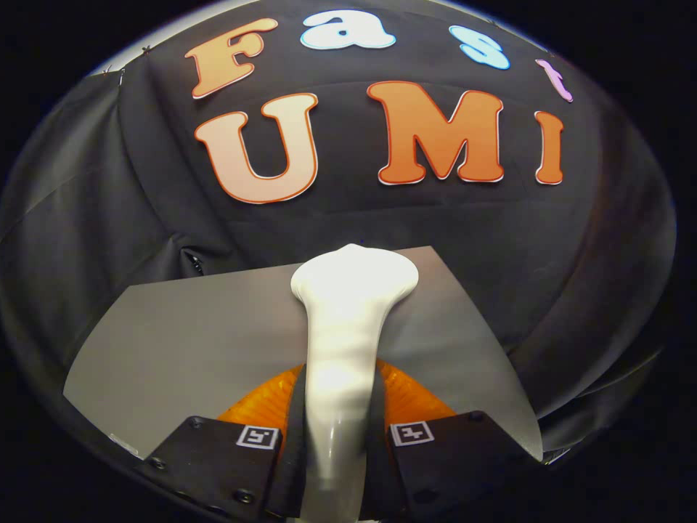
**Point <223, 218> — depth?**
70.5 cm

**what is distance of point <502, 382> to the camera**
13.2 cm

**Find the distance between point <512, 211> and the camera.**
60.5 cm

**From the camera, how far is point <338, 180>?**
60.2 cm

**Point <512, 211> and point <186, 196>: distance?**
105.5 cm

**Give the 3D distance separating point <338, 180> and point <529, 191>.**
60.1 cm

